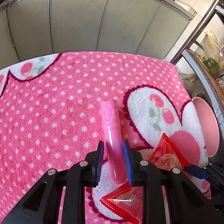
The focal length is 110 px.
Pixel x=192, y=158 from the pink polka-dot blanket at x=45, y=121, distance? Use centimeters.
27.3 cm
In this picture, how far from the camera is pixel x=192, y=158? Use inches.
6.0 in
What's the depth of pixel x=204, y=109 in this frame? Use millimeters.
318 mm
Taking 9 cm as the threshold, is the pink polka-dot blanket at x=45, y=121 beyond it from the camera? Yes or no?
yes
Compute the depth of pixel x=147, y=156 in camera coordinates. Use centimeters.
14.3 cm
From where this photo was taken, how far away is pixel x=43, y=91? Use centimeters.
14.5 cm
